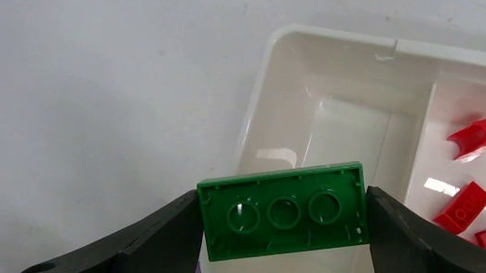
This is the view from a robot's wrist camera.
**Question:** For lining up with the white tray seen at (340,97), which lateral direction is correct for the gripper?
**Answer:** right

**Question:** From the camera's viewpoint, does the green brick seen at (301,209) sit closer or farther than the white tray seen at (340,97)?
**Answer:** closer

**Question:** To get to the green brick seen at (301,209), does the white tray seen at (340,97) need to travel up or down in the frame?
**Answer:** down

